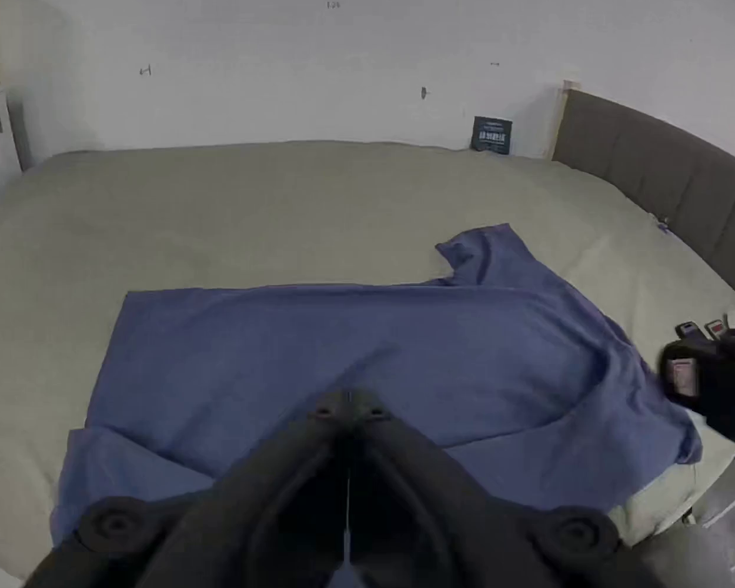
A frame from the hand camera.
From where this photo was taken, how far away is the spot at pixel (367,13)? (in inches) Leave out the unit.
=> 31.6
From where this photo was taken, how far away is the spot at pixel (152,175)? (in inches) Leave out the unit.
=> 26.9
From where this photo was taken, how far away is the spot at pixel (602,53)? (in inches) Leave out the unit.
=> 37.2
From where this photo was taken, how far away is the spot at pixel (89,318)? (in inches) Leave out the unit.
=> 12.7
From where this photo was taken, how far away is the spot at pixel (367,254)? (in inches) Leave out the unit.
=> 19.6
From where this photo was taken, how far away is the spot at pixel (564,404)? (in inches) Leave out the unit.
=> 12.3
